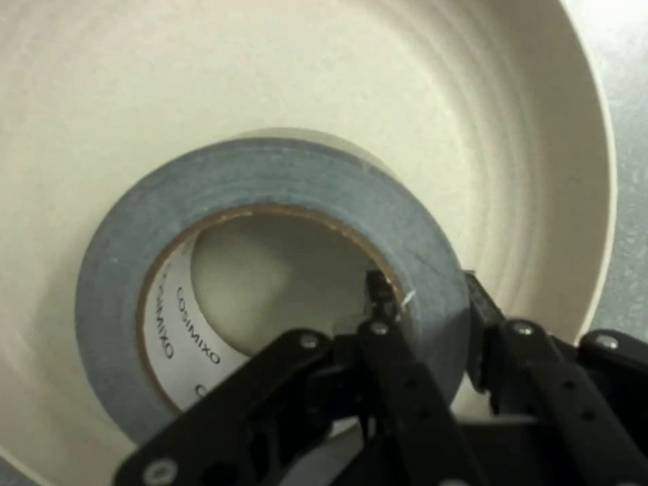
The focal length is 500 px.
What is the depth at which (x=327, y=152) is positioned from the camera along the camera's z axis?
13.8 centimetres

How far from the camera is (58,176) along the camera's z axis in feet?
0.65

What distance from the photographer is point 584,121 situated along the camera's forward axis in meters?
0.18

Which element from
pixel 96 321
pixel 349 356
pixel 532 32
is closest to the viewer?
pixel 349 356

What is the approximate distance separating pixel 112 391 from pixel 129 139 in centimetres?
9.8

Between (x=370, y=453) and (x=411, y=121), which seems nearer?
(x=370, y=453)

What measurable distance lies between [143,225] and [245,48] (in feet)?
0.29

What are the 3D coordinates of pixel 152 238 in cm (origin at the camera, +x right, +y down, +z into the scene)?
(-4.9, -0.1, 14.1)

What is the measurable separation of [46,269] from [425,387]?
17.2cm

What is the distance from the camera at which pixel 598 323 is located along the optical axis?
220 mm

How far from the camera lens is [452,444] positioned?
79 millimetres

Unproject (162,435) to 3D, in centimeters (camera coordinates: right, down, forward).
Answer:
(-3.0, 3.5, 9.1)

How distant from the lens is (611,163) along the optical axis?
185 millimetres

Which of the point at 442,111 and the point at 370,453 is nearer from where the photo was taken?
the point at 370,453

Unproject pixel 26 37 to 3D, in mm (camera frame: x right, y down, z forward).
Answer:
(-108, -75, 181)

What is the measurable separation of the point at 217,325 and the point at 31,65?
121mm

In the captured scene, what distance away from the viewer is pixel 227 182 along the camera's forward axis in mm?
138

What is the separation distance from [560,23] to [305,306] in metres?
0.14

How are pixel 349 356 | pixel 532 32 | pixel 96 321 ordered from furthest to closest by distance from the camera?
1. pixel 532 32
2. pixel 96 321
3. pixel 349 356

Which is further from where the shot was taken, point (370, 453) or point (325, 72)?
point (325, 72)

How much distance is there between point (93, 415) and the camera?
0.669 feet

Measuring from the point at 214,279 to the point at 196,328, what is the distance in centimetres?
2.1

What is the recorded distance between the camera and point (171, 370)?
16.3 centimetres
